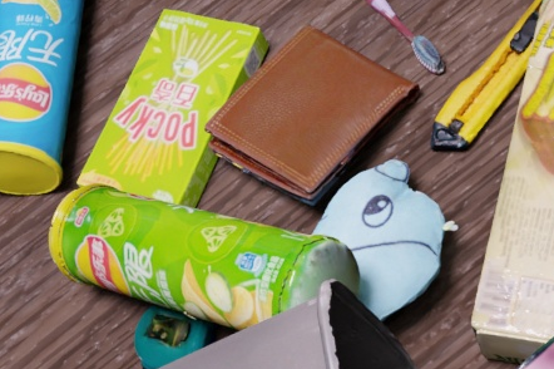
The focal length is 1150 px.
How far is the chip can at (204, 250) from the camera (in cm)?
73.3
